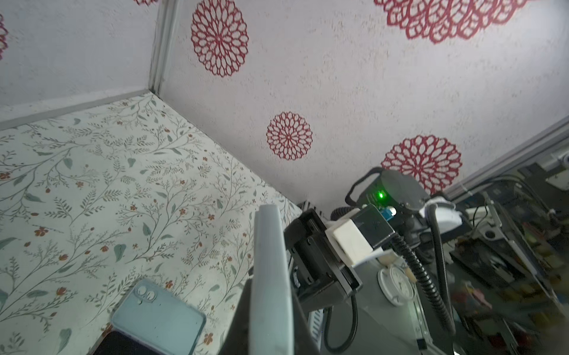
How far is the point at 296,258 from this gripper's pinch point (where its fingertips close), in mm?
193

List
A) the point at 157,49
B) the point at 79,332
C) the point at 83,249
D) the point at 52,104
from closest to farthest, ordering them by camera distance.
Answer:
the point at 79,332 < the point at 83,249 < the point at 52,104 < the point at 157,49

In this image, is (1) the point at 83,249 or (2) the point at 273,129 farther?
(2) the point at 273,129

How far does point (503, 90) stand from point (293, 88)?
52.0 centimetres

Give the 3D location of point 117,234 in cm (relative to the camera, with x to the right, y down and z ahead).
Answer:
(-30.8, 11.3, 41.2)

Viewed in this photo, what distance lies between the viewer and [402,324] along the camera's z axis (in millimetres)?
677

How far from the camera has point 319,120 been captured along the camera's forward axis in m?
0.662

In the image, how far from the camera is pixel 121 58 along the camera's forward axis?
0.621m

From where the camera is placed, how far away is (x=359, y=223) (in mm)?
172

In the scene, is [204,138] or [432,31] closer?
[432,31]

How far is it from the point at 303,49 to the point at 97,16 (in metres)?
0.538

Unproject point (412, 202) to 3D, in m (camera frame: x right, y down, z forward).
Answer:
(0.167, 0.028, 0.229)

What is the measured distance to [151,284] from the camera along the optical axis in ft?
1.277

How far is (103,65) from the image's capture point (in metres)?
0.584

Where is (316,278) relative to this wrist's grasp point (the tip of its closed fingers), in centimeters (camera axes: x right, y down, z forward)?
(6.3, 7.1, 15.7)

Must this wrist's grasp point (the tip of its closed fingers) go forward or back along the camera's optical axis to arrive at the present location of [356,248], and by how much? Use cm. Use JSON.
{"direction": "forward", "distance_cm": 7.3}

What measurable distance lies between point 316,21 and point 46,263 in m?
0.761

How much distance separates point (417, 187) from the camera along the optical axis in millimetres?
250

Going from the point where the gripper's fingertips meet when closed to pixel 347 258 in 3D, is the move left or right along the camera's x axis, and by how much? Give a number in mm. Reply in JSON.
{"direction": "right", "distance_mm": 69}

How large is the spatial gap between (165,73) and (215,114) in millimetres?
235

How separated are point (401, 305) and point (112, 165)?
102.4cm

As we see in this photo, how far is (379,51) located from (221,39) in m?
0.470

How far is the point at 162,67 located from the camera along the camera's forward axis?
745 mm

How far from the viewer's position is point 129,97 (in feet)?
2.216

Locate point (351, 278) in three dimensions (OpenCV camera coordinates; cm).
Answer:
(9.7, 11.2, 23.1)

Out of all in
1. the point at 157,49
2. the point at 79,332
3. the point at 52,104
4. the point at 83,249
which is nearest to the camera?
the point at 79,332

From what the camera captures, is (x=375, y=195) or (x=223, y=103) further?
(x=223, y=103)
